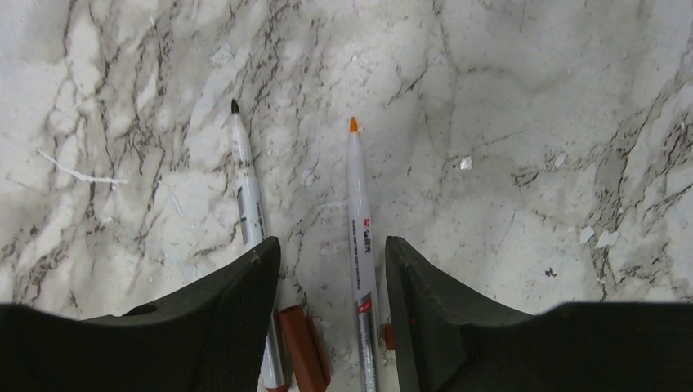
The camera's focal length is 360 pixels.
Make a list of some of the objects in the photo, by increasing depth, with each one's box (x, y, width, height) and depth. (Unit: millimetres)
reddish-brown marker cap: [278, 305, 53, 87]; 154 mm
white marker pen: [347, 118, 34, 274]; 155 mm
white marker pen: [230, 100, 58, 292]; 156 mm

